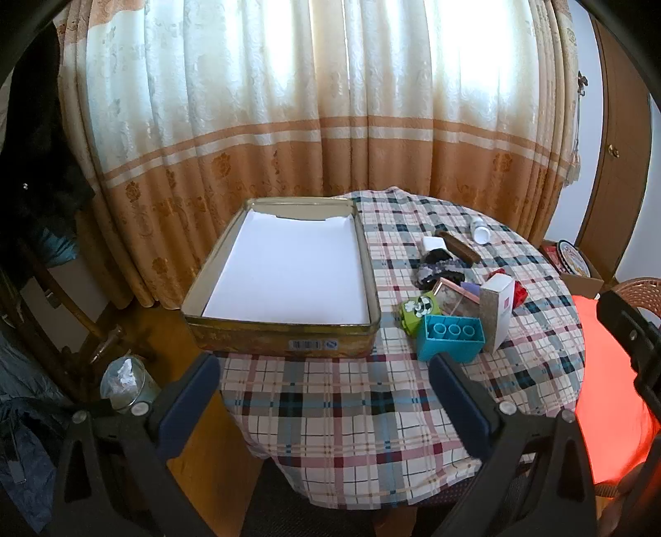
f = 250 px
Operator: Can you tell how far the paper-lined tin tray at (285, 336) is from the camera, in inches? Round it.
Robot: Roughly 9 inches.
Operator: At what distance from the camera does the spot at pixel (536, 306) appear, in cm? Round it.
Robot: The camera is 27 centimetres from the spot at pixel (536, 306).
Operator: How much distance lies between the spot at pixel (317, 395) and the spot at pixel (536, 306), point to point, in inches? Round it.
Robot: I'd say 13 inches.
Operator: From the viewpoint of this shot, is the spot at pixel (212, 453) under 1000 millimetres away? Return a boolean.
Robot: true
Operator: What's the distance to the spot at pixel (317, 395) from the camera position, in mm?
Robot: The camera is 210 millimetres from the spot at pixel (317, 395).
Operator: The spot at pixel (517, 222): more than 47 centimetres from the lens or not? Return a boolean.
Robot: true
